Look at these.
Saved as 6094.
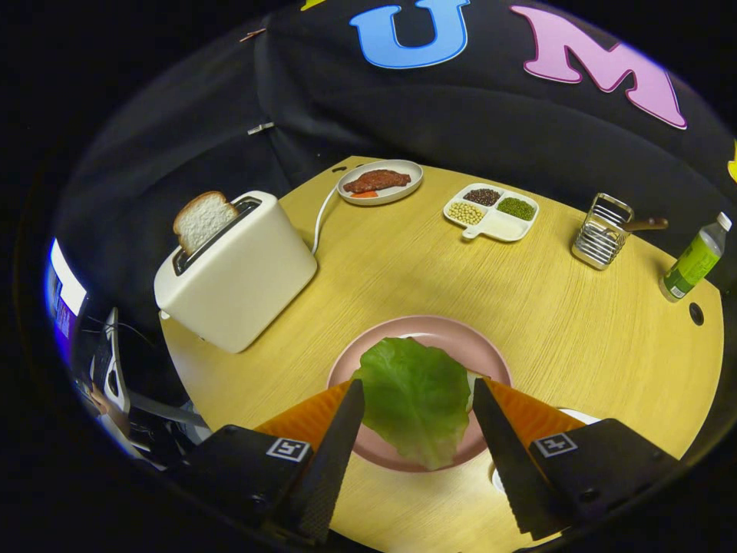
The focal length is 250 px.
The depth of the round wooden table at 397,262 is 392 mm.
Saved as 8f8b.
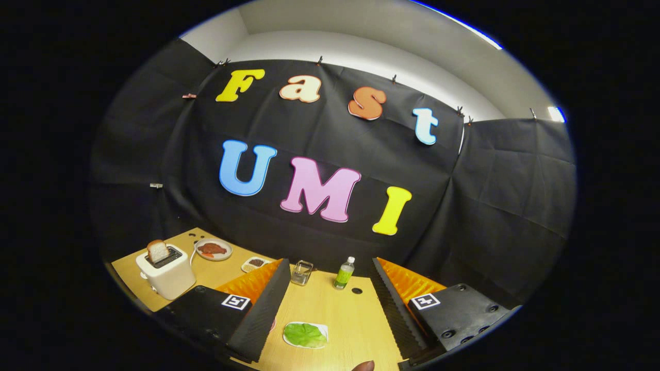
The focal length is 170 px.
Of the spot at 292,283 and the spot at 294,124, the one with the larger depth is the spot at 294,124.
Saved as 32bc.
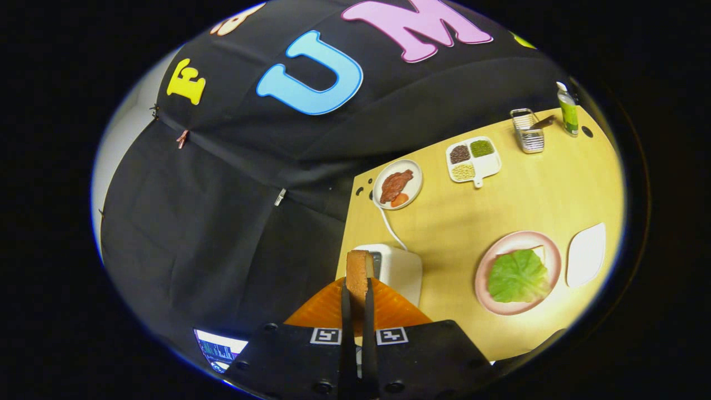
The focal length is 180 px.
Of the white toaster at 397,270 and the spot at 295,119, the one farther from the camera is the spot at 295,119.
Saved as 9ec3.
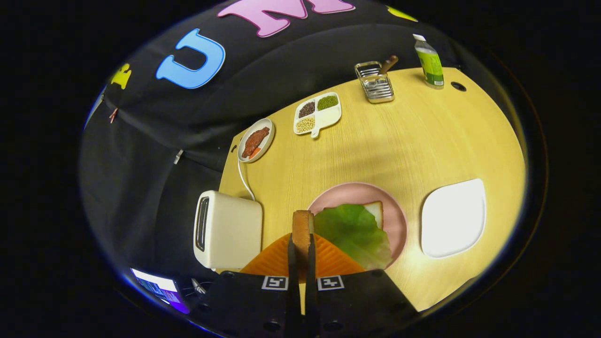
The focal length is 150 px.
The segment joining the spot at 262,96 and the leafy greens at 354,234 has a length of 632 mm.
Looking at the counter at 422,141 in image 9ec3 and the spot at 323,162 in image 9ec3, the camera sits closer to the counter at 422,141 in image 9ec3.
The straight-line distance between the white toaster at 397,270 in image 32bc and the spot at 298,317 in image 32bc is 292 mm.
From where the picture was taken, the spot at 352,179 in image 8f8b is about 839 mm away.
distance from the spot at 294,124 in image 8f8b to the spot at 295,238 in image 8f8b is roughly 690 mm
